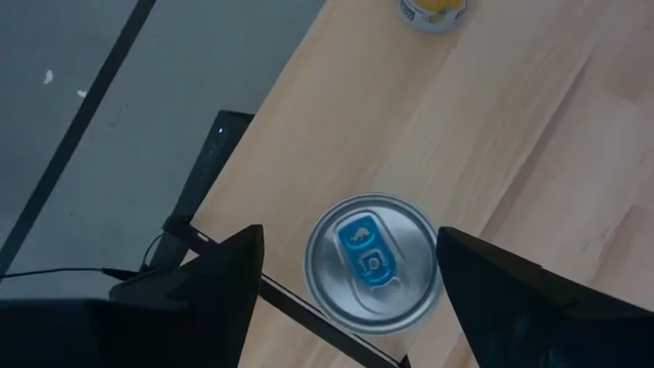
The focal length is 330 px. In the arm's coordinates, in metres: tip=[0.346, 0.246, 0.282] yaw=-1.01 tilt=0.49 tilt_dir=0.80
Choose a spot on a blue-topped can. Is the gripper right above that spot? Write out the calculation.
Blue-topped can: pixel (371, 266)
Going straight down, the gripper lands at: (361, 243)
Error right in the image ≈ 0.003 m
Error up in the image ≈ -0.008 m
Image right, in the arm's axes = (cos(yaw), sin(yaw)) = (cos(-1.01), sin(-1.01)) = (0.532, -0.847)
Image up, in the arm's axes = (-sin(yaw), cos(yaw)) = (0.847, 0.532)
Move = error right × image right + error up × image up = 0.003 × (0.532, -0.847) + (-0.008) × (0.847, 0.532) = (-0.005, -0.007) m
Target = tip + move = (0.346, 0.246) + (-0.005, -0.007) = (0.341, 0.239) m
Length of the move = √((-0.005)² + (-0.007)²) = 0.009 m
Lined up (within 0.02 m)? 0.009 < 0.02, so yes
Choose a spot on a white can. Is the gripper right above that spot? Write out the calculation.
White can: pixel (432, 15)
Going straight down, the gripper lands at: (361, 243)
Error right in the image ≈ 0.049 m
Error up in the image ≈ 0.156 m
Image right, in the arm's axes = (cos(yaw), sin(yaw)) = (cos(-1.01), sin(-1.01)) = (0.532, -0.847)
Image up, in the arm's axes = (-sin(yaw), cos(yaw)) = (0.847, 0.532)
Move = error right × image right + error up × image up = 0.049 × (0.532, -0.847) + 0.156 × (0.847, 0.532) = (0.158, 0.041) m
Target = tip + move = (0.346, 0.246) + (0.158, 0.041) = (0.504, 0.287) m
Length of the move = √(0.158² + 0.041²) = 0.163 m
Lined up (within 0.02 m)? 0.163 ≥ 0.02, so no
